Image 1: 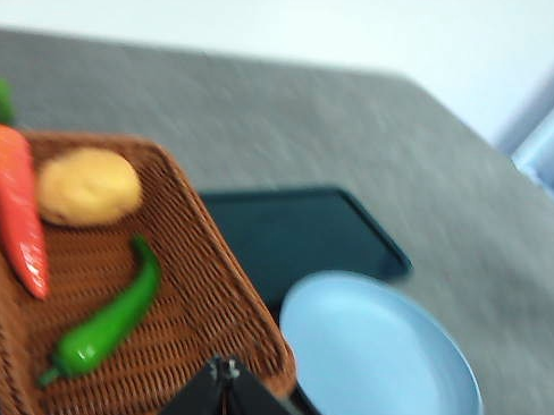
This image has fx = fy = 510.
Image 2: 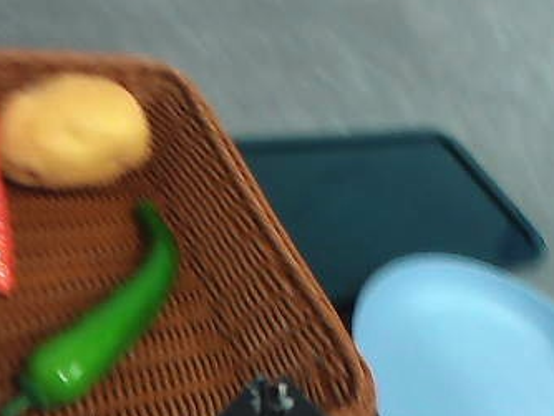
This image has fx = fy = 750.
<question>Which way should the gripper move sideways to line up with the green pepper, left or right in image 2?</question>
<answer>left</answer>
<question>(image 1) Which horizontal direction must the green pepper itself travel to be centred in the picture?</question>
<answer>right</answer>
